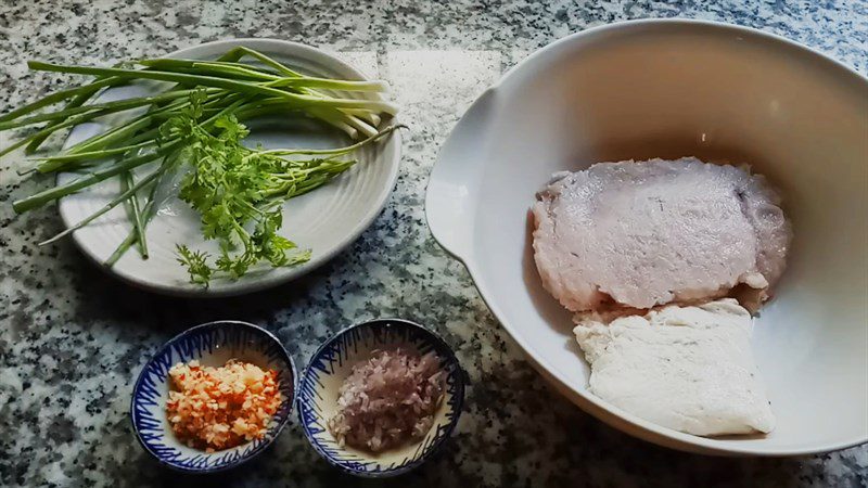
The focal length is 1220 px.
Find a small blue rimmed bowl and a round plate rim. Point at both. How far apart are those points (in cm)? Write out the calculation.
Small blue rimmed bowl: pixel (208, 355), depth ≈ 69.4 cm
Round plate rim: pixel (263, 279), depth ≈ 72.0 cm
Difference across the image ≈ 5.0 cm
Depth difference = 72.0 − 69.4 = 2.6 cm
Distance = √(difference across the image² + depth difference²) = √(5.0² + 2.6²) = 5.6 cm
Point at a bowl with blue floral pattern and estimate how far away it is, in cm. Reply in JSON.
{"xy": [341, 369], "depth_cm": 68.1}
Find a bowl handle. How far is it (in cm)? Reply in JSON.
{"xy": [460, 179], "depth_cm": 68.3}
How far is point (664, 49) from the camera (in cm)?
74.9
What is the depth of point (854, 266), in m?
0.706
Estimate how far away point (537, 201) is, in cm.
74.1
